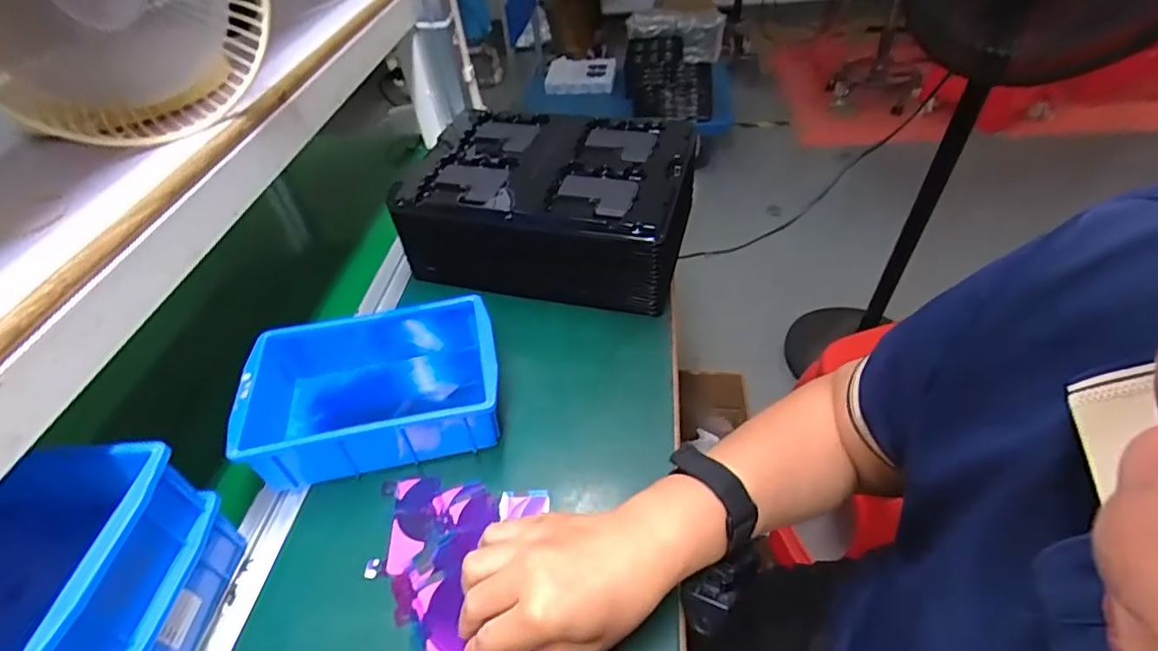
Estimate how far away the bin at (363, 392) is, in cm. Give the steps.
Edges: (228, 419), (499, 371)
Actual span ≈ 23.6 cm
Span in pixels = √((499 - 228)² + (419 - 371)²) = 275 px
Focal length ≈ 560 px
Distance from the camera = focal length · actual span / span in pixels = 560 · 23.6 / 275 = 48.1 cm
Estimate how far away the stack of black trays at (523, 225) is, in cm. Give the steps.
Edges: (394, 184), (687, 225)
Actual span ≈ 33.8 cm
Span in pixels = √((687 - 394)² + (225 - 184)²) = 296 px
Distance from the camera = focal length · actual span / span in pixels = 560 · 33.8 / 296 = 63.9 cm
